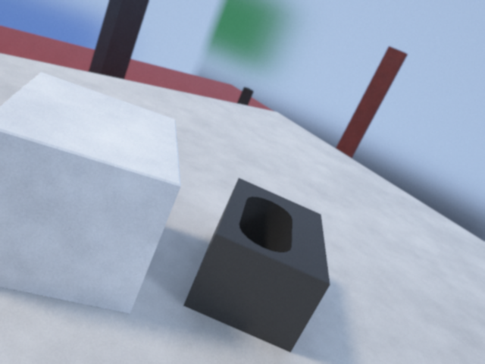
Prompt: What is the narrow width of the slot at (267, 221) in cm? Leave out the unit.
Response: 3.1

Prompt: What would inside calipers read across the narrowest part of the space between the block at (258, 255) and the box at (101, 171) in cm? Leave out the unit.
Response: 2.7

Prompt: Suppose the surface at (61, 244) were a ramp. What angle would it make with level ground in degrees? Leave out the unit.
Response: 90

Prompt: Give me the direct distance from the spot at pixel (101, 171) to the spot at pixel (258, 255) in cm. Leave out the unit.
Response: 8.6

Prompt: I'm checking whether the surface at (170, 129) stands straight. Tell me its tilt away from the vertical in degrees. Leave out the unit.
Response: 89

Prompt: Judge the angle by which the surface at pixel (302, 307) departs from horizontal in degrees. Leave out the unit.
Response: 90

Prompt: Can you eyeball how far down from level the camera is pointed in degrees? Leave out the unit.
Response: 20

